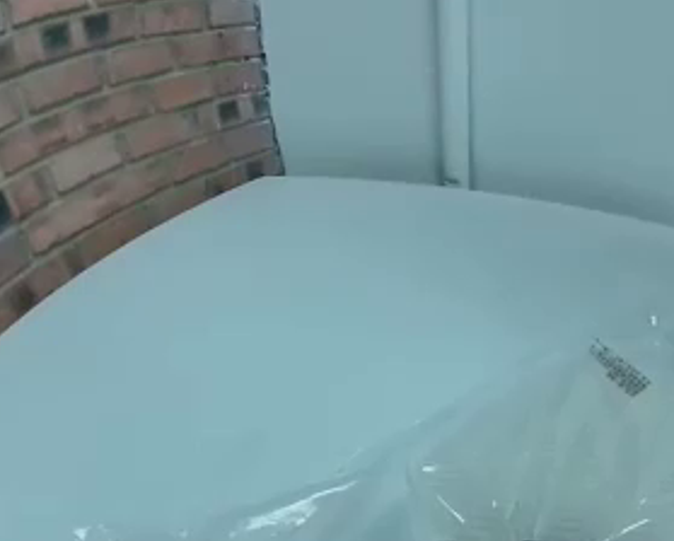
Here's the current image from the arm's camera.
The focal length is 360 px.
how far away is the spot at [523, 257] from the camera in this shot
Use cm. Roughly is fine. 31 cm.
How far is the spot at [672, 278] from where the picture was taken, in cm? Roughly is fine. Approximately 24 cm.
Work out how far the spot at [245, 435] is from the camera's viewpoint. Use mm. Estimated at 195 mm.
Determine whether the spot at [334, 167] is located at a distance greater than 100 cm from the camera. no
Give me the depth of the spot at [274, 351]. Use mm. It's roughly 257 mm from the lens.
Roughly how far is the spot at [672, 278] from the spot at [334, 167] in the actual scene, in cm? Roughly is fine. It's about 61 cm.
